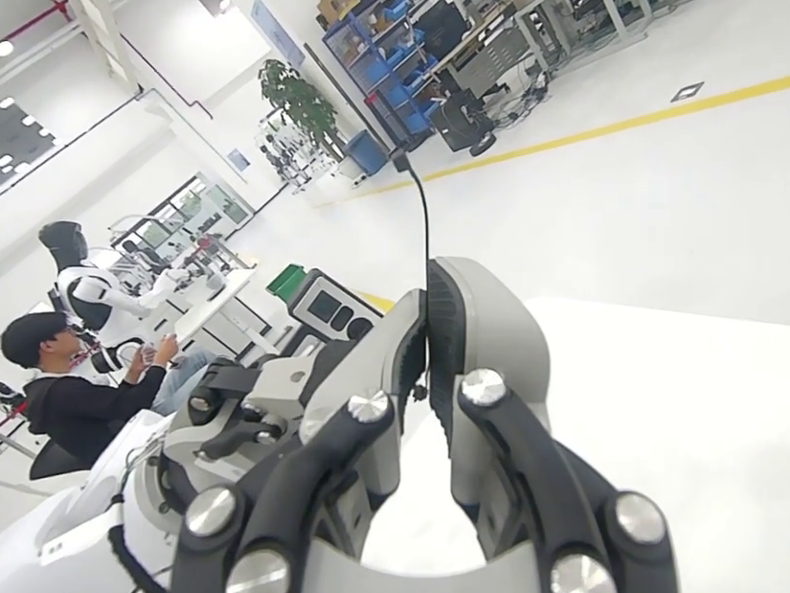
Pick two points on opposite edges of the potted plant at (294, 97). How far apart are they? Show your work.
Physical size ≈ 123.4 cm
Edges: (262, 66), (340, 142)
Apparent size = √((340 − 262)² + (142 − 66)²) = 109 px
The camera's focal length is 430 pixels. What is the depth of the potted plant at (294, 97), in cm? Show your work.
Depth = focal length × physical size / apparent size = 430 × 123.4 / 109 = 486.8 cm
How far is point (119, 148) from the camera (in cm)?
547.0
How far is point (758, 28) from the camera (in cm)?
211.2
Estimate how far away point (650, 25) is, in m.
3.095
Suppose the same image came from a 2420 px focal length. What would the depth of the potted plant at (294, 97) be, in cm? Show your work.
Depth = focal length × physical size / apparent size = 2420 × 123.4 / 109 = 2739.7 cm
